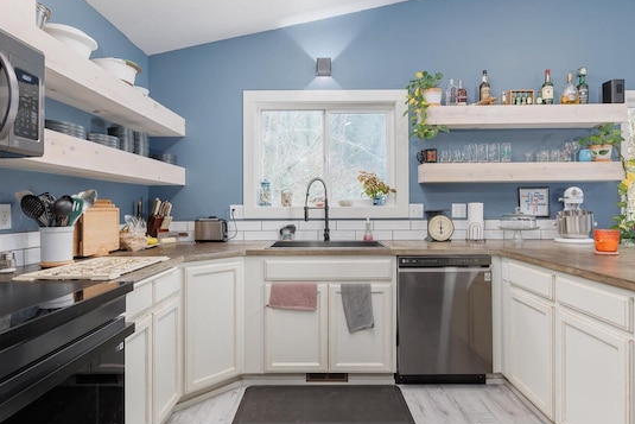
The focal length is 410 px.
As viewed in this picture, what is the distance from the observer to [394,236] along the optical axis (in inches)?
126

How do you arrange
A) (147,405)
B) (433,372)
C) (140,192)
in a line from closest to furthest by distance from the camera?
(147,405) → (433,372) → (140,192)

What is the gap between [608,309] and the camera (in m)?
1.54

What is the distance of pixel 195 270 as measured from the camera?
2.34 metres

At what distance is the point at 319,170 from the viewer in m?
3.34

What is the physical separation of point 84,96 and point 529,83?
120 inches

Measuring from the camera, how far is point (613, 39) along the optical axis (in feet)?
10.2

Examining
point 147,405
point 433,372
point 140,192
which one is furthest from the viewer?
point 140,192

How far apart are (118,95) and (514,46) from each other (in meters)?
2.86

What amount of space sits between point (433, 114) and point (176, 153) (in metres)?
2.00

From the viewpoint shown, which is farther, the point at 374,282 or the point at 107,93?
the point at 374,282

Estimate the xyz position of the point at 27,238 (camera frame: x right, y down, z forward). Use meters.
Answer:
(-1.38, 0.13, 1.99)

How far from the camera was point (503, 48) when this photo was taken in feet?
10.4

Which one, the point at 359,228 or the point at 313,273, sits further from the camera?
the point at 359,228

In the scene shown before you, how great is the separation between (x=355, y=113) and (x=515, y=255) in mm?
1688

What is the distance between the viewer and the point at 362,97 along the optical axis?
3.20m

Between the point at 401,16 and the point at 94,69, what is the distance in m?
2.30

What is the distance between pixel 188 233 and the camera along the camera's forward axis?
323 centimetres

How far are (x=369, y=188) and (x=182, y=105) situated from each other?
162cm

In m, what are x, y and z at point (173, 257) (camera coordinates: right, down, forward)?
(-0.77, 0.24, 2.21)

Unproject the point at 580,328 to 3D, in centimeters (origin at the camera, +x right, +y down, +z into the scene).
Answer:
(114, 50, 171)

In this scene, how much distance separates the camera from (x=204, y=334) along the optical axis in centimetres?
239

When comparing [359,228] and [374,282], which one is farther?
[359,228]
